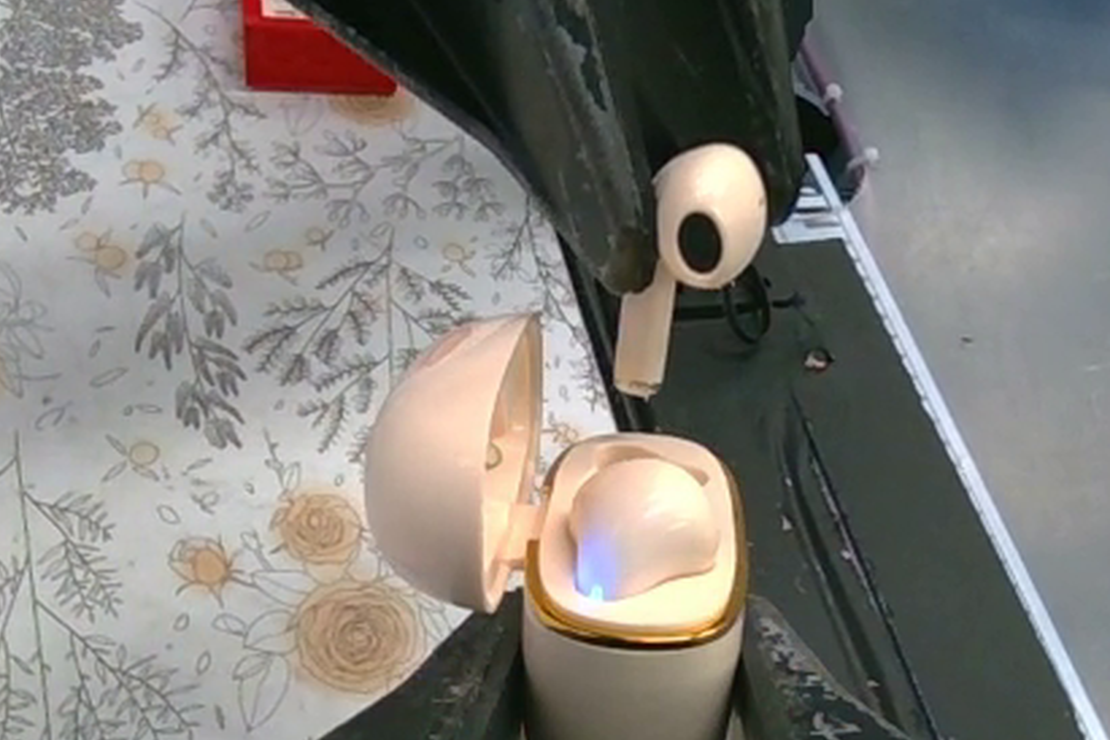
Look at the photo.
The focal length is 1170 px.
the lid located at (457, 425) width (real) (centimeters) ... 1.8
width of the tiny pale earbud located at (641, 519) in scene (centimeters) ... 1.4
